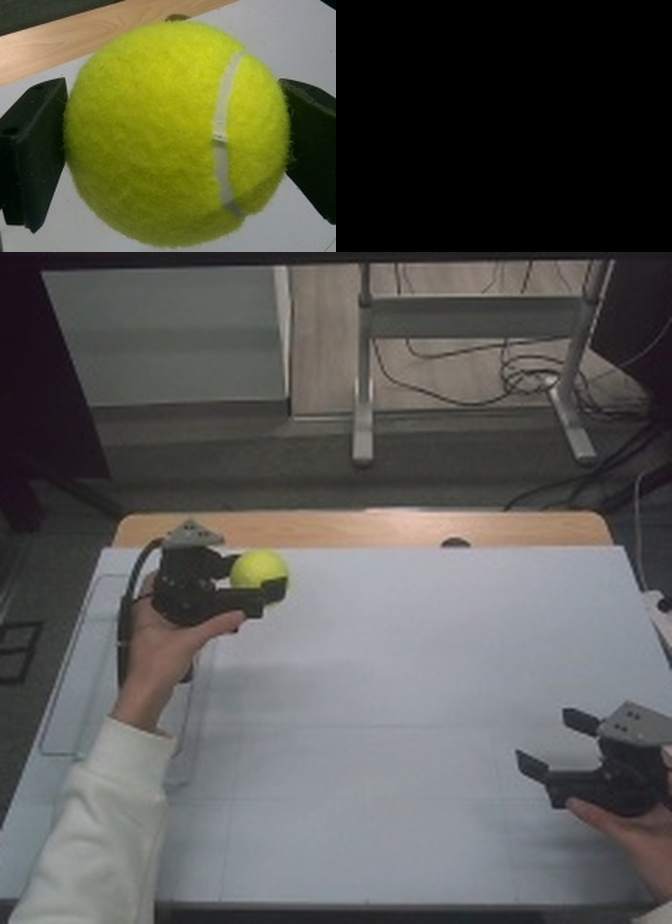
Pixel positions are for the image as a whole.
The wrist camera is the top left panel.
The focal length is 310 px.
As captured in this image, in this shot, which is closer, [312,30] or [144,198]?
[144,198]

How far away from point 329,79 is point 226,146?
0.392m

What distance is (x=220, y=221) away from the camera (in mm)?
86

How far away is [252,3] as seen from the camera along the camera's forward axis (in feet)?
1.608

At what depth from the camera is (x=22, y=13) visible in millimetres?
1409

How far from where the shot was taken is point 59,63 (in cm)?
36.0

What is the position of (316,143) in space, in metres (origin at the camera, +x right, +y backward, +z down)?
(0.043, -0.091, 0.005)

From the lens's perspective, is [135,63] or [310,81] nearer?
[135,63]

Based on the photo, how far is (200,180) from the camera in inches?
3.12

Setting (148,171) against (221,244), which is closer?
(148,171)

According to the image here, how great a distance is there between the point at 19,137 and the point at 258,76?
0.066 metres

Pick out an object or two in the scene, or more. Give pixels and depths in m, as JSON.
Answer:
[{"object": "tennis ball", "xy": [174, 130], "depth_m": 0.077}]

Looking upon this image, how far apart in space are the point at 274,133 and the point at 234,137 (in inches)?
0.59

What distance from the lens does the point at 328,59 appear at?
0.439 m

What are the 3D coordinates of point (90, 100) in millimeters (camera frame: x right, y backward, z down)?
(-22, -86, -7)

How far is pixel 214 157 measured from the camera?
7.9 cm

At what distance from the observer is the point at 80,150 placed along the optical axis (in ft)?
0.289
